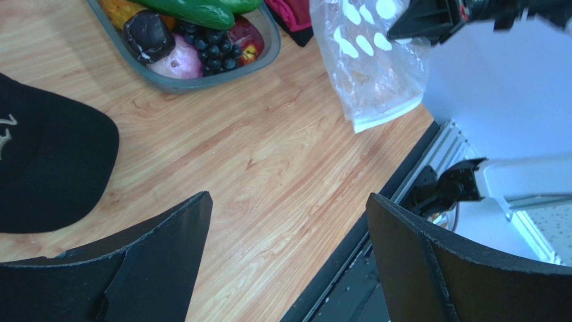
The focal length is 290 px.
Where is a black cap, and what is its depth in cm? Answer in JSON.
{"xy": [58, 134], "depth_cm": 32.7}
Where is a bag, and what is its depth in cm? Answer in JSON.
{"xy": [350, 28], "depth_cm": 35.3}
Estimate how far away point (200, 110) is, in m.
0.455
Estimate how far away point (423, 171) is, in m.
0.666
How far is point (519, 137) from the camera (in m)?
0.733
